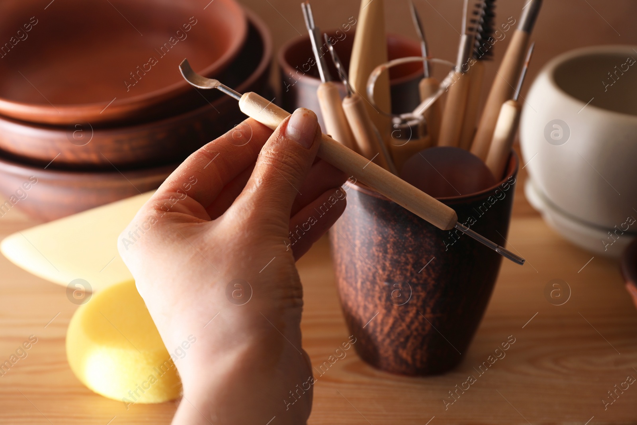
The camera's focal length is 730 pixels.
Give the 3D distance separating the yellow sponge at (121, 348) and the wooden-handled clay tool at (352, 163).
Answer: ~15.3 cm.
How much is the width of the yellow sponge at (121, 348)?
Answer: ~6.3 cm.
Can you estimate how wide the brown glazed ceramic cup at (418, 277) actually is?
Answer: ~8.4 cm.
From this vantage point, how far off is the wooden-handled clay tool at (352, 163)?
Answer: ~31.8 cm.
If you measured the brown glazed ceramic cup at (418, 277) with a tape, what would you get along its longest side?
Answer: ~12.5 cm.
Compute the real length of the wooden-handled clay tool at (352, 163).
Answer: ~17.2 cm.
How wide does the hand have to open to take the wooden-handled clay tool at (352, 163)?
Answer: ~0.9 cm.
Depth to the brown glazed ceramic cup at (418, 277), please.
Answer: ~35.0 cm.
